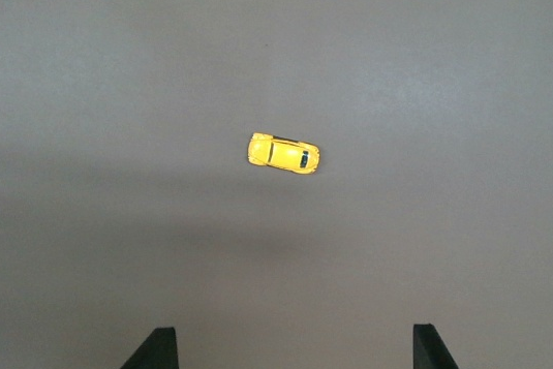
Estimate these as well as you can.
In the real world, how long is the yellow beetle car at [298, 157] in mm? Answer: about 106 mm
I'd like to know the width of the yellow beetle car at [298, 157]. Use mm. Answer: about 44 mm
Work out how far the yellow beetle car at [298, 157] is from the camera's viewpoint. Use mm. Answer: about 591 mm
